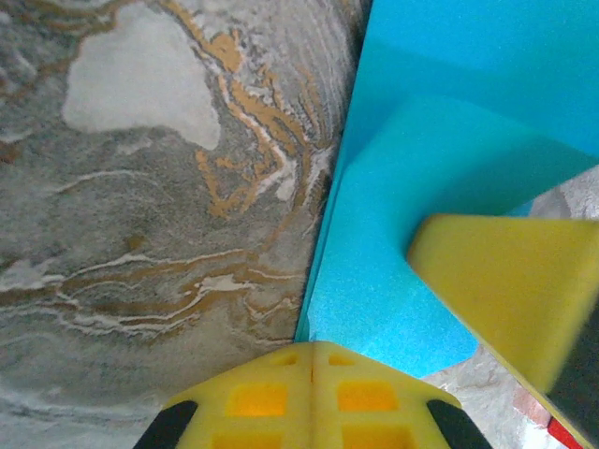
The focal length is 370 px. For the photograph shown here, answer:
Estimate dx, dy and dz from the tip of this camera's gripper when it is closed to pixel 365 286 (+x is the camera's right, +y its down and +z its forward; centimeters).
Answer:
(1.4, -1.9, 0.1)

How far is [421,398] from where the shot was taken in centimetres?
6.3

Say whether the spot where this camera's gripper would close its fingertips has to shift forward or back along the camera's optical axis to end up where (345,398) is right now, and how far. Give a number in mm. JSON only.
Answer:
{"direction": "back", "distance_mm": 22}

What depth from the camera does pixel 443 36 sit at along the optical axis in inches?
3.07

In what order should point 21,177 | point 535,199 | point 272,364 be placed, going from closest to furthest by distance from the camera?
point 21,177
point 272,364
point 535,199

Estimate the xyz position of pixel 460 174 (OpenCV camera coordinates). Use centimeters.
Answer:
(4.3, -1.4, 9.9)

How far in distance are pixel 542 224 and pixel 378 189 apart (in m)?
0.034

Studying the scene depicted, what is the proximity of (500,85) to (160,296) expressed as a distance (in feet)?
0.314

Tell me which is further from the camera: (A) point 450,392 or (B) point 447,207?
(A) point 450,392

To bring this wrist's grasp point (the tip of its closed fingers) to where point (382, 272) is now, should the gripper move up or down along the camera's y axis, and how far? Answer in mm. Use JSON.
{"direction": "up", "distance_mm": 23}

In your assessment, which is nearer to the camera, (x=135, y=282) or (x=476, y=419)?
(x=135, y=282)

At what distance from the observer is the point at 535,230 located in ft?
0.240

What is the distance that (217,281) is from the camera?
0.070 m

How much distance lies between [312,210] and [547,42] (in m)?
0.084

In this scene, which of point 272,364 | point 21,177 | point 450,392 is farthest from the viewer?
point 450,392

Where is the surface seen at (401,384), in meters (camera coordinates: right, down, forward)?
(0.018, 0.030, 0.068)

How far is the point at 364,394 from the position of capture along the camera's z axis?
0.071 meters

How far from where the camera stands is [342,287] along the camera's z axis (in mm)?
90

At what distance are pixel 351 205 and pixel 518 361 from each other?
45mm

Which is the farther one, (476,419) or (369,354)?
(476,419)

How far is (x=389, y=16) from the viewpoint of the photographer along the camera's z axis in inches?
2.72

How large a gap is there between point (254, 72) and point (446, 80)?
0.048 m

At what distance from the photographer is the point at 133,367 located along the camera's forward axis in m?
0.067

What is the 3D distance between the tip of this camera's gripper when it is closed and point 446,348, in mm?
67

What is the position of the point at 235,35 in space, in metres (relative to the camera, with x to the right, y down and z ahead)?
(-0.010, -0.029, 0.056)

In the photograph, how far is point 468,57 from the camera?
85 mm

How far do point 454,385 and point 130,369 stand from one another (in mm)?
138
